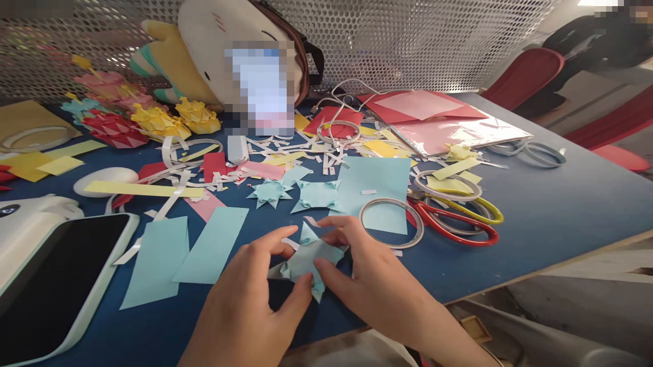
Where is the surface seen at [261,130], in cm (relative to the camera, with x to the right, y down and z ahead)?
(-11.9, -13.2, 30.1)

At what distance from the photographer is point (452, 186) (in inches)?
10.42

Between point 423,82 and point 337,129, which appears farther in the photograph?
point 423,82

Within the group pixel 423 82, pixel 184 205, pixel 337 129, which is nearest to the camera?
pixel 184 205

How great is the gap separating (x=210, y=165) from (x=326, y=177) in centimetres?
19.1

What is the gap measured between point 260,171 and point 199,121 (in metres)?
0.182

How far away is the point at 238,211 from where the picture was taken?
0.216m

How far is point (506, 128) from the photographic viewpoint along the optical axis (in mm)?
381

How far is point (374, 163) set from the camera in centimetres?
26.2

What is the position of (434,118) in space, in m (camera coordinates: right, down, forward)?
(0.262, -0.207, 0.383)

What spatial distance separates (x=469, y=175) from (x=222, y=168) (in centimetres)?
42.1

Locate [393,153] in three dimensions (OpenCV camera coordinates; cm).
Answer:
(13.2, -7.8, 30.8)

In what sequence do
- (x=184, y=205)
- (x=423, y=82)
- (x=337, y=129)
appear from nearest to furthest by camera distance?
(x=184, y=205) < (x=337, y=129) < (x=423, y=82)

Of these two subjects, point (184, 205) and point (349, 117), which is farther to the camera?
point (349, 117)

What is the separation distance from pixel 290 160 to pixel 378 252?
0.732 ft

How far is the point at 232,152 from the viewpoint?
0.266m

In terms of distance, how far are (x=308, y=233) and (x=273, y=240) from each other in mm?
50

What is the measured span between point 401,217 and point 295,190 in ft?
0.519

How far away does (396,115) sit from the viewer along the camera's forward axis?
38.0 centimetres

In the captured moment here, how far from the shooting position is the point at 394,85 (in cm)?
46.6

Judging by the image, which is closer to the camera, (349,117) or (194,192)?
(194,192)

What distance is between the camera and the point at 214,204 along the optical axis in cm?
22.2

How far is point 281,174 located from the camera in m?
0.260
